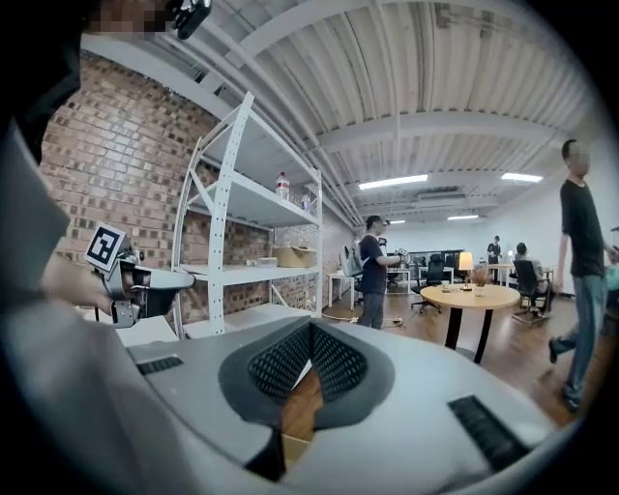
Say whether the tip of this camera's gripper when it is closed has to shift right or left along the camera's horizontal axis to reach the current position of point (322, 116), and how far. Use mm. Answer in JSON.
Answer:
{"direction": "right", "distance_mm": 204}

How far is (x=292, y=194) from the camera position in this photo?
227.4 cm

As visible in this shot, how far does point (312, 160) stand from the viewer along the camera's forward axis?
207.4 centimetres

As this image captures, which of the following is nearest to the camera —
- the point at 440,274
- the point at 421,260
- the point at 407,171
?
the point at 440,274

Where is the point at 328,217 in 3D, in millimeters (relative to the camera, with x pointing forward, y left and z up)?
(3565, -489, 661)

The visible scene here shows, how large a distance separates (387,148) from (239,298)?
313.9 centimetres

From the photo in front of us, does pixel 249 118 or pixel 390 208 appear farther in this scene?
pixel 390 208

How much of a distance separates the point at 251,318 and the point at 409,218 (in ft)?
19.582

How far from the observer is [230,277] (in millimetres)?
526

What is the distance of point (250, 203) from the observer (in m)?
0.831

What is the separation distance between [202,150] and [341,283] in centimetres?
416.2

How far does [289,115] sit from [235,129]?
1590mm

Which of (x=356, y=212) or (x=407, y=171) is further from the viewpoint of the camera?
(x=356, y=212)

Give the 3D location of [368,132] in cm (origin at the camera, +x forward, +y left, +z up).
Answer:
(165.9, -81.7, 152.5)

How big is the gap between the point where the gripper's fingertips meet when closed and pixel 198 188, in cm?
85.9

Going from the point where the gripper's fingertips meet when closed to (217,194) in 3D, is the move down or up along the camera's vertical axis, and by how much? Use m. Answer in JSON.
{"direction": "up", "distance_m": 0.244}

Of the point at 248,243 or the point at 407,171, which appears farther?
the point at 407,171

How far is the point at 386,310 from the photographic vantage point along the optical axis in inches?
106.76

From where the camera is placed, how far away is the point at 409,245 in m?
4.886

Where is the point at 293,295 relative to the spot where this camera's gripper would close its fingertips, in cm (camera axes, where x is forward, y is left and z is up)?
(192.3, 20.6, -68.3)

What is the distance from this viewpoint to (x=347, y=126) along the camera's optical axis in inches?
70.97

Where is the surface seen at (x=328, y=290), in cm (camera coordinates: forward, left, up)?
(322.5, -44.9, -105.7)

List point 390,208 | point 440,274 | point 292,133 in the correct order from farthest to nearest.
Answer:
1. point 390,208
2. point 440,274
3. point 292,133

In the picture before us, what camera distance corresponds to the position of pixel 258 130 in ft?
2.491

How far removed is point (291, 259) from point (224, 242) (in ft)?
2.127

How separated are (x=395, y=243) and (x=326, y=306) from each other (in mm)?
3855

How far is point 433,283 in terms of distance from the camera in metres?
2.322
